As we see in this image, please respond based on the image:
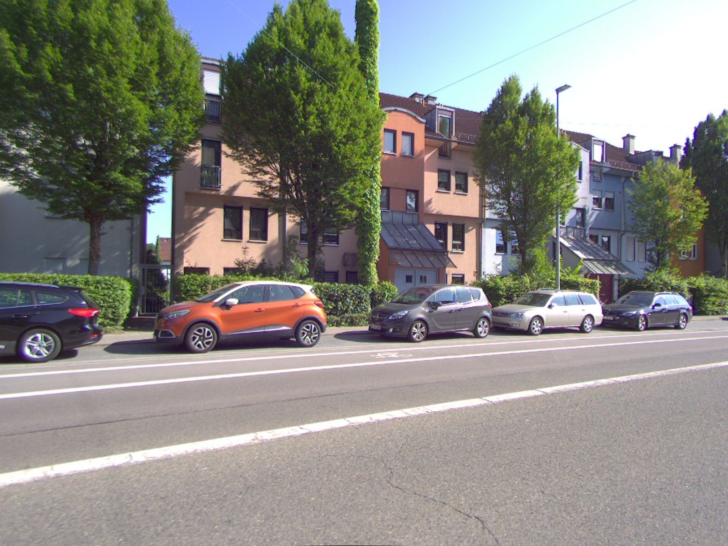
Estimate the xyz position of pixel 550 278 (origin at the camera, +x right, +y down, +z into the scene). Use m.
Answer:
(8.60, 0.26, 20.89)

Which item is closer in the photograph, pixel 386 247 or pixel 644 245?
pixel 386 247

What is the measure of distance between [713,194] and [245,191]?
100ft

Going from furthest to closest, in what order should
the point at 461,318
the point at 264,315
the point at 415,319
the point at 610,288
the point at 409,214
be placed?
the point at 610,288
the point at 409,214
the point at 461,318
the point at 415,319
the point at 264,315

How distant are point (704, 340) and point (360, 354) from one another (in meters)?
9.65

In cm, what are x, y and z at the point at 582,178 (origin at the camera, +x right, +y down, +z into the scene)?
(1316, -551, 2747)

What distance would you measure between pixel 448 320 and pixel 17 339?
1028 centimetres

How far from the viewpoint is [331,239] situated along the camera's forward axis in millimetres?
21855

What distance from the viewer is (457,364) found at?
26.8 ft

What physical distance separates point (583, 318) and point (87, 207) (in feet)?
54.6

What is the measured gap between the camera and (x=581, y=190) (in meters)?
27.4

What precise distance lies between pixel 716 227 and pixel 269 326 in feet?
107

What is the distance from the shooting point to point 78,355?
8.65 meters

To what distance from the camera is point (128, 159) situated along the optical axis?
13.9 meters

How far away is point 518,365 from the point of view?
8.01 meters

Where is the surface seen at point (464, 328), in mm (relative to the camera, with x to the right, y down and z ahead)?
(3465, 1831, 15559)

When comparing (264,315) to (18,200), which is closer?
(264,315)

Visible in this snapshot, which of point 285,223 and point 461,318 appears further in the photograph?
point 285,223

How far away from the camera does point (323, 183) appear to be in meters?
14.7

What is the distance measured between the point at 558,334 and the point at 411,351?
21.9 ft

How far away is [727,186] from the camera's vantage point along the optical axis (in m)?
29.1

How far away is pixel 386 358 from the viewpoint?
351 inches

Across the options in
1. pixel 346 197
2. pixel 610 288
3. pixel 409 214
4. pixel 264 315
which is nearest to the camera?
pixel 264 315
